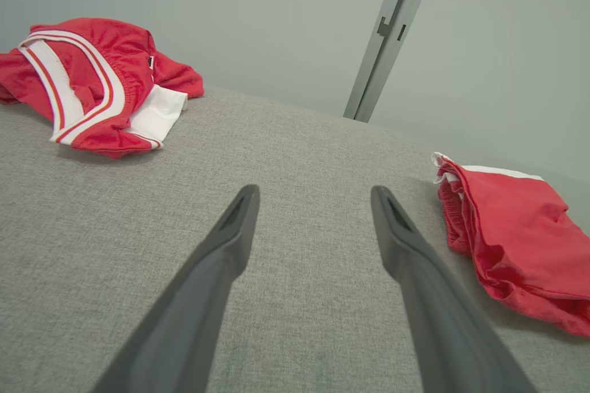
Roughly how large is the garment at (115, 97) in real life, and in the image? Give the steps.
Physical size ≈ 16.7 cm
Edge pixels: (29, 35), (166, 134)
Apparent size = √((166 − 29)² + (134 − 35)²) = 169 px
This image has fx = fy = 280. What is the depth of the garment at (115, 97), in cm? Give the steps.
Distance from the camera = focal length × physical size ÷ apparent size = 280 × 16.7 ÷ 169 = 27.7 cm
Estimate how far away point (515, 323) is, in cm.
20.9
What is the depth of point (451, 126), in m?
0.787
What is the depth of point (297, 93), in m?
0.719
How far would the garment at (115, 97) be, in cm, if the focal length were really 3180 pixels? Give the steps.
Distance from the camera = focal length × physical size ÷ apparent size = 3180 × 16.7 ÷ 169 = 314.2 cm
